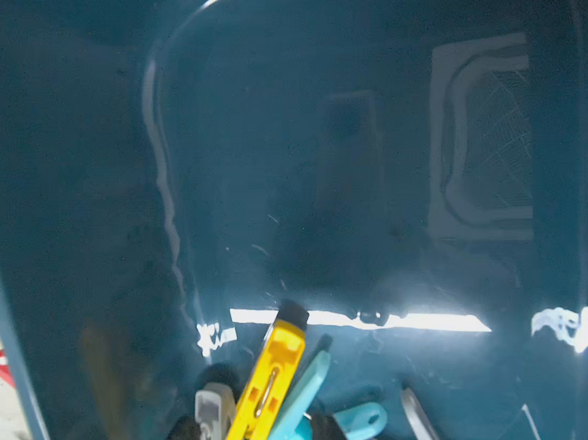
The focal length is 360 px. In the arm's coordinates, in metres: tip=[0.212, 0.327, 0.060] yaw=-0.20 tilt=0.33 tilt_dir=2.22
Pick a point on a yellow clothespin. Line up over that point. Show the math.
Yellow clothespin: pixel (263, 404)
Going straight down, the gripper lands at: (287, 334)
Error right in the picture ≈ -0.007 m
Error up in the picture ≈ -0.023 m
Picture right, in the arm's axes = (cos(yaw), sin(yaw)) = (cos(-0.20), sin(-0.20)) = (0.980, -0.199)
Picture up, in the arm's axes = (-sin(yaw), cos(yaw)) = (0.199, 0.980)
Move = error right × picture right + error up × picture up = -0.007 × (0.980, -0.199) + (-0.023) × (0.199, 0.980) = (-0.011, -0.021) m
New position = tip + move = (0.212, 0.327) + (-0.011, -0.021) = (0.201, 0.306) m
Length of the move = √((-0.011)² + (-0.021)²) = 0.024 m
Lined up before moving (within 0.02 m)? 0.024 ≥ 0.02, so no
